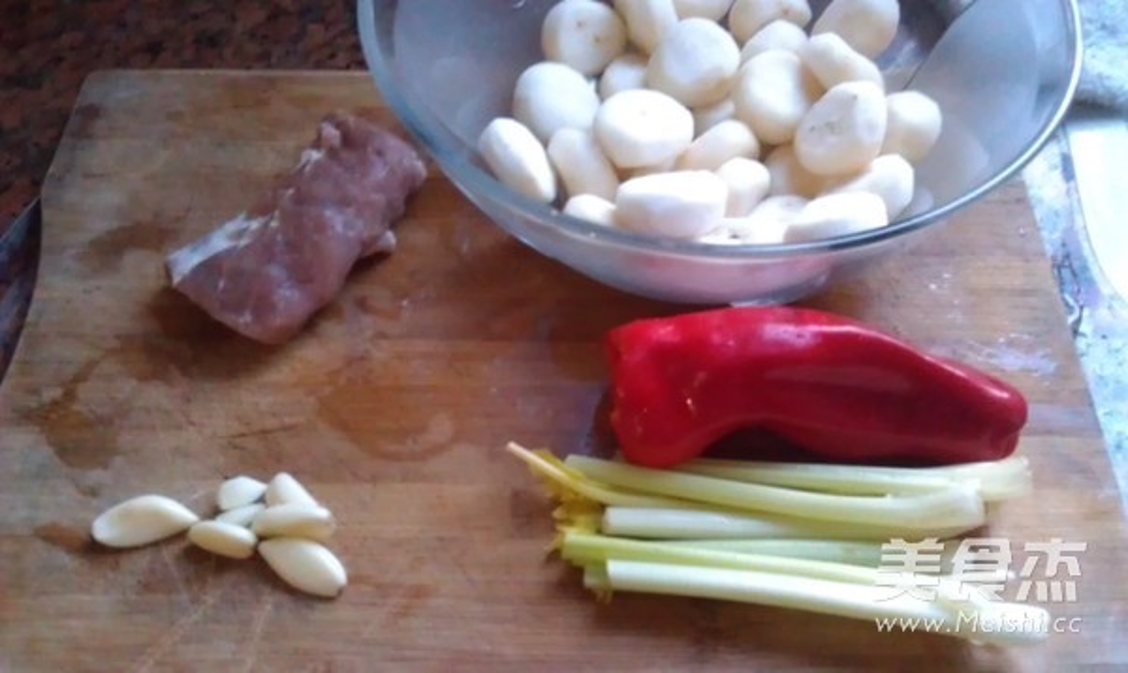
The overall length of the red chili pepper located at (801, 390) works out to 14.9 cm.
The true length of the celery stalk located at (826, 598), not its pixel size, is 15.3 cm.
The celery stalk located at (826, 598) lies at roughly 64.4 cm from the camera.
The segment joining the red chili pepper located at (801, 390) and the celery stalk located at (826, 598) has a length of 7.8 cm.
